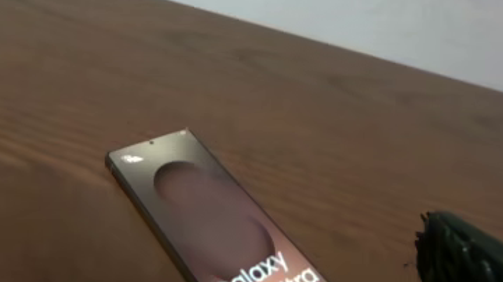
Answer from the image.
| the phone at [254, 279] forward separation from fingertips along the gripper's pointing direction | 121mm |
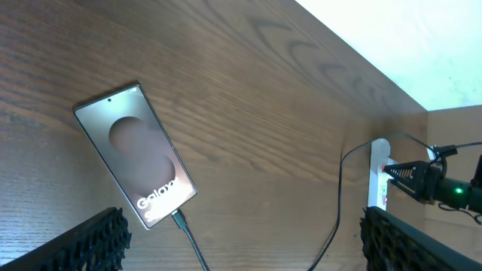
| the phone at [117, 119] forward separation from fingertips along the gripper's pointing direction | 189mm |
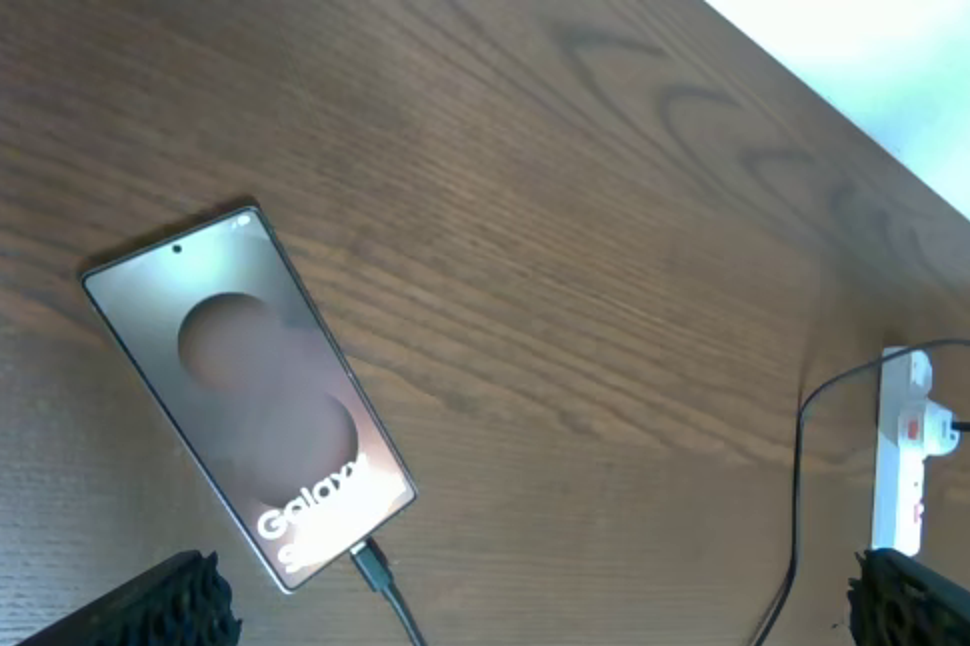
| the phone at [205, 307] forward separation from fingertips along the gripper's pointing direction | 189mm |
